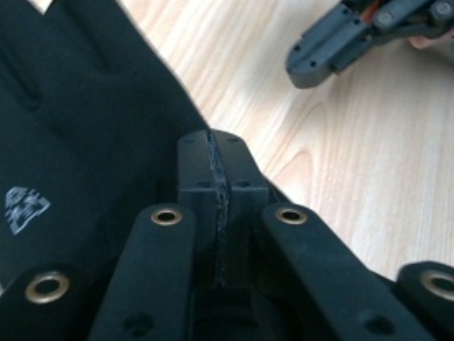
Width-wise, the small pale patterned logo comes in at 1.5 centimeters.
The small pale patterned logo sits 13.8 centimeters from the camera.
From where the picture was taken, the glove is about 15.5 centimeters away.
